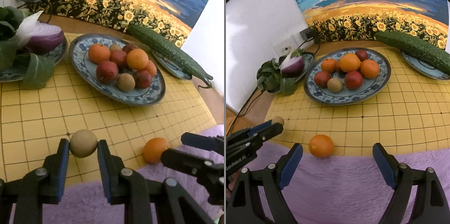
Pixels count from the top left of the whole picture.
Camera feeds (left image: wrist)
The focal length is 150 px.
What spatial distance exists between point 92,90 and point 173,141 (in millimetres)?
146

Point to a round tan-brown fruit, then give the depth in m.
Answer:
(83, 143), 0.115 m

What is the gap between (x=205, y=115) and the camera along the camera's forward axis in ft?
1.043

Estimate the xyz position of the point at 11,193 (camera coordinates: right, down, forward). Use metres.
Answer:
(-0.051, 0.046, 0.057)

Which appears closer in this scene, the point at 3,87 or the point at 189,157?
the point at 189,157

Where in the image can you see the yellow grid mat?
[39, 110]

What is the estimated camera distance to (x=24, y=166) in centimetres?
11.4

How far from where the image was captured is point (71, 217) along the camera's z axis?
0.332ft

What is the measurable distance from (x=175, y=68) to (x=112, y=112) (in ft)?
0.893

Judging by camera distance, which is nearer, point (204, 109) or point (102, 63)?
point (102, 63)

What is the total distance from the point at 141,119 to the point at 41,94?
0.460ft

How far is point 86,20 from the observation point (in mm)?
340

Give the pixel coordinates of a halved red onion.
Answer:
(45, 38)

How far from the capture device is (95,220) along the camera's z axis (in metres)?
0.108

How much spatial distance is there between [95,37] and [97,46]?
0.069 metres

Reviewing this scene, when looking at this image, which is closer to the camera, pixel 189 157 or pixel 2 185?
pixel 2 185

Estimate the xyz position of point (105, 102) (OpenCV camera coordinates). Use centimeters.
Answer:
(-0.9, -1.3, 19.9)

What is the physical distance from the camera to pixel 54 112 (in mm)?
159

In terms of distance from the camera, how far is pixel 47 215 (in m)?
0.093

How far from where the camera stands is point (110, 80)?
197mm
